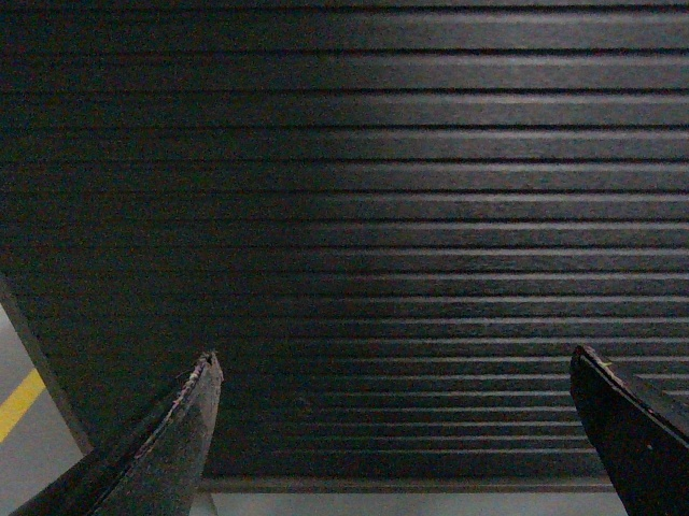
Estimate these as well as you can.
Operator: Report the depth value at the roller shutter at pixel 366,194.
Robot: I'd estimate 32.1 cm.
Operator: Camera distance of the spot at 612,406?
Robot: 8.3 cm from the camera.
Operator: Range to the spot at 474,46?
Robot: Approximately 27.1 cm.
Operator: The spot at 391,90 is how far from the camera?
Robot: It's about 28.6 cm away.
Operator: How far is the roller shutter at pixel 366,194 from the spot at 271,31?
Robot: 12.3 cm
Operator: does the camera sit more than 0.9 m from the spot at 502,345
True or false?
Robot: False.
